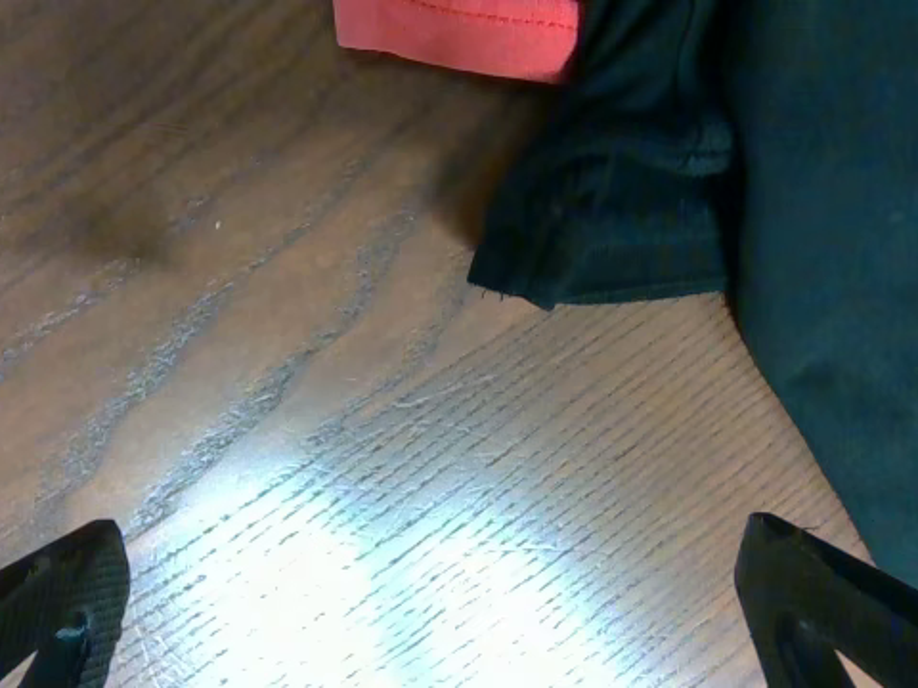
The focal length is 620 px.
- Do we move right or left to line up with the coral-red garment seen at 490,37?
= right
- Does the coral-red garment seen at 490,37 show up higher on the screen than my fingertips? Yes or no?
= Yes
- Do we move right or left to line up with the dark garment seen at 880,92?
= right
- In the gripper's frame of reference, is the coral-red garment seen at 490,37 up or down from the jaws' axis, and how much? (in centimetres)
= 7.6 up
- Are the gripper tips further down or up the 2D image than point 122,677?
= Up
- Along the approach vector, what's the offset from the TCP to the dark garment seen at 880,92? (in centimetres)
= 8.4
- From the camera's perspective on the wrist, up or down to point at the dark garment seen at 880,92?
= up
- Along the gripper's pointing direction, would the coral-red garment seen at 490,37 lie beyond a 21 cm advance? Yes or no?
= No
